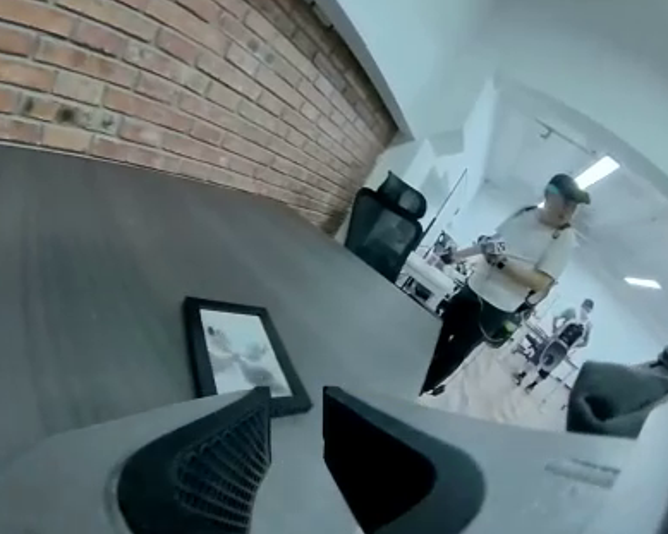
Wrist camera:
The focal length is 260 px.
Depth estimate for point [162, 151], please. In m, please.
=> Its depth is about 0.592 m.
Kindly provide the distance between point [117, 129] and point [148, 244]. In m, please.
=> Roughly 0.404 m in a straight line.
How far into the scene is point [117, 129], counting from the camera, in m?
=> 0.461 m.
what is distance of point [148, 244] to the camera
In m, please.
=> Roughly 0.339 m.
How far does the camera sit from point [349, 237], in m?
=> Looks like 1.361 m.
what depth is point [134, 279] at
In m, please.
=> The camera is 0.270 m from point [134, 279].
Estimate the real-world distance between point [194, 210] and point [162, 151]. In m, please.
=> roughly 0.247 m
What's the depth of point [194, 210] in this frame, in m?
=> Point [194, 210] sits about 0.541 m away.
